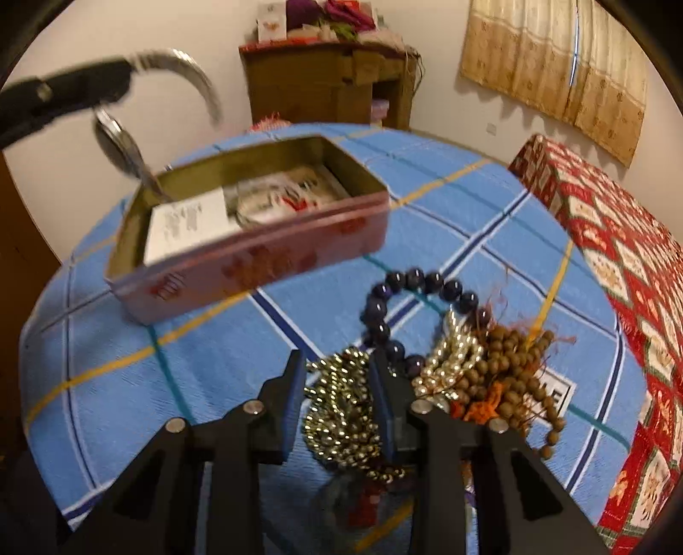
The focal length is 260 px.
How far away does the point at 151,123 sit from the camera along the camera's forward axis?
728 mm

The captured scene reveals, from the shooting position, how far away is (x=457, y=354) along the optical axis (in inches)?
4.45

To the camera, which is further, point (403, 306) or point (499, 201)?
point (499, 201)

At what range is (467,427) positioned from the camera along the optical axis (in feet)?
0.221

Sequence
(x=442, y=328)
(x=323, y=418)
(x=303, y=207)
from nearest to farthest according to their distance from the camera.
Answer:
1. (x=323, y=418)
2. (x=442, y=328)
3. (x=303, y=207)

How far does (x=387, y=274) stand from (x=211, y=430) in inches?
5.17

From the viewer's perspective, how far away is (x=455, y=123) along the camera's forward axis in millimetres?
1590

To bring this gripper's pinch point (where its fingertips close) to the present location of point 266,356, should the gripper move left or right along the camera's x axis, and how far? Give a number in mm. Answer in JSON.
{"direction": "left", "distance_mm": 38}

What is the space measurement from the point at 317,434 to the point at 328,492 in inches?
1.13

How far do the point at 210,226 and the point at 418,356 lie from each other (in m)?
0.195

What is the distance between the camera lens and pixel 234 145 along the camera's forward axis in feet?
1.027

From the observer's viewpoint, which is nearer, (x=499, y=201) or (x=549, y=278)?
(x=549, y=278)

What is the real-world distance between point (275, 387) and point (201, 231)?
173mm

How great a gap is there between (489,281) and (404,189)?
0.413 feet

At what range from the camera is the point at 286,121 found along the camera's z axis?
42.96 inches

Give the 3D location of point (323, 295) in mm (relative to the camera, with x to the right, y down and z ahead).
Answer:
(-6, 3, 162)

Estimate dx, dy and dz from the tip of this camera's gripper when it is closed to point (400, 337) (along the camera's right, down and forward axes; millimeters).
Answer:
(37, -10, 14)

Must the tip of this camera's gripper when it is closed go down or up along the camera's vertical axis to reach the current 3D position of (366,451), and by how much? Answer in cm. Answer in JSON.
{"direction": "down", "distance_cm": 3.1}

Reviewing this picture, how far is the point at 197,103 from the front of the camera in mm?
863

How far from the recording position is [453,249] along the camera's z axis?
18.5 cm

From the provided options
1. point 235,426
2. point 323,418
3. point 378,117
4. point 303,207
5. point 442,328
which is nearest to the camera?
point 235,426

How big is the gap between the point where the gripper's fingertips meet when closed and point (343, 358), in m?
0.005

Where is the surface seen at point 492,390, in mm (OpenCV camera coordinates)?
(67, 42, 90)

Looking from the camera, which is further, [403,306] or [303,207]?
[303,207]

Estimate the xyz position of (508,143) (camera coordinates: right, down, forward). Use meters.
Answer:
(1.347, -1.136, 1.441)

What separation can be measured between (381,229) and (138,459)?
0.179m

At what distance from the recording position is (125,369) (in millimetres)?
121
